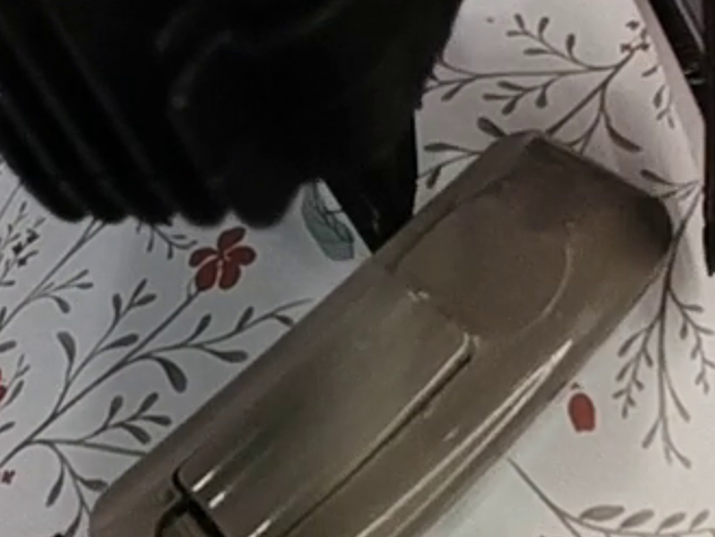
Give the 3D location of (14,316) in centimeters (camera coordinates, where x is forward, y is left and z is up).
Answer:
(19.0, 9.4, -1.4)

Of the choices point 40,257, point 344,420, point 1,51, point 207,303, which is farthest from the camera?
point 40,257

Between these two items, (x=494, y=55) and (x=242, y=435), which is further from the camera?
(x=494, y=55)

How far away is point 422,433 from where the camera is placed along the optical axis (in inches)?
4.90

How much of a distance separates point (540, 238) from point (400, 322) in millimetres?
31

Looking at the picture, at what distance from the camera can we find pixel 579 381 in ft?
0.487

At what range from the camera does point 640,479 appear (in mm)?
134

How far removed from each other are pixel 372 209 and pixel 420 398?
0.047 metres

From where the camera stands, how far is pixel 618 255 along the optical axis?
134mm

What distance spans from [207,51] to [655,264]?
11.5 centimetres

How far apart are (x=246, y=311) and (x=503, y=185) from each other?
68 mm

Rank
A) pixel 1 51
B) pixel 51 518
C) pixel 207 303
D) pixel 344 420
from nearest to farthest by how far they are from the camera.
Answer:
1. pixel 1 51
2. pixel 344 420
3. pixel 51 518
4. pixel 207 303

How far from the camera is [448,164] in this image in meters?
0.188

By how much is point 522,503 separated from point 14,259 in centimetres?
15.5

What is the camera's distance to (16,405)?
173 mm

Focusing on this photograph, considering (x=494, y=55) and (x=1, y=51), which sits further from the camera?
(x=494, y=55)

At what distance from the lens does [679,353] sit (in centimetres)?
14.6

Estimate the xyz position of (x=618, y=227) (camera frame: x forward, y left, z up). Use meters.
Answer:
(0.136, -0.050, 0.007)

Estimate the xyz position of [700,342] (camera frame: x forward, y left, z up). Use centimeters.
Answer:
(14.6, -7.3, -1.7)

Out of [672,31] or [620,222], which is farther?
[672,31]

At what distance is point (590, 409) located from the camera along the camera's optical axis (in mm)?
144

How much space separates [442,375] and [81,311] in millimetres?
104

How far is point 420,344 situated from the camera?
5.19 inches
